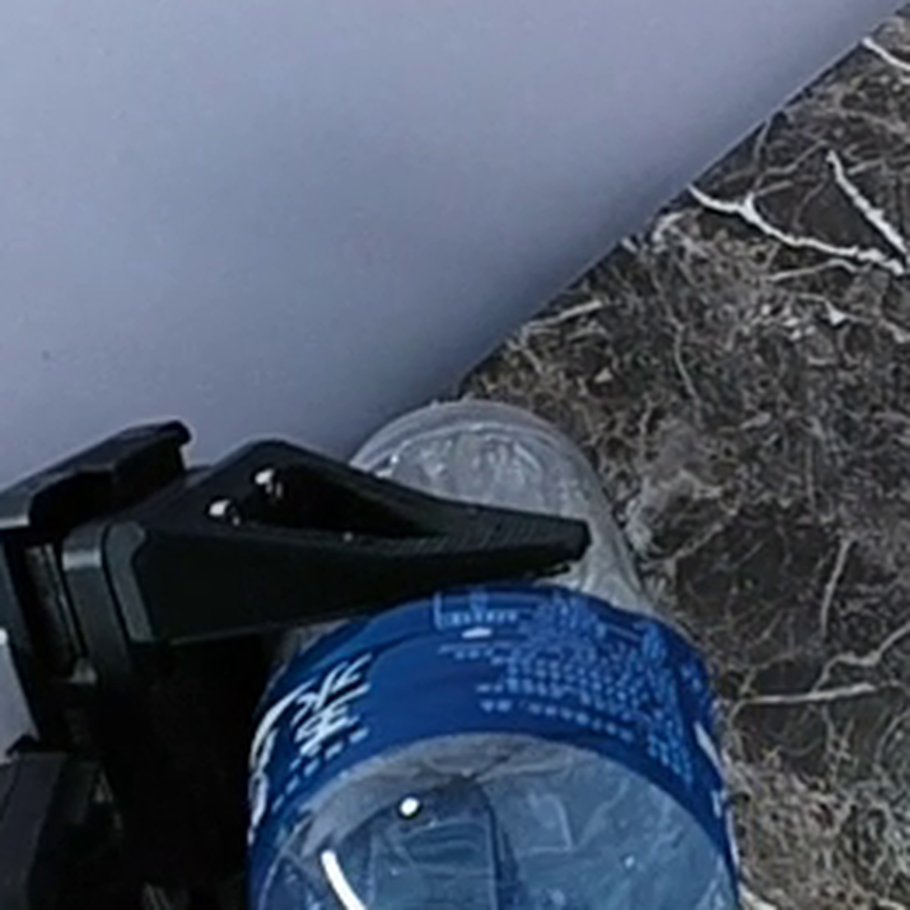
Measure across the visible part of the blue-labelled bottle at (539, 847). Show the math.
Real span ≈ 6.2 cm
Opposite edges: (250, 847), (733, 847)
Span in pixels = 733 - 250 = 483 px
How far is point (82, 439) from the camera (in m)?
0.548
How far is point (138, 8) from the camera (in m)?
0.455
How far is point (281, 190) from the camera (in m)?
0.528
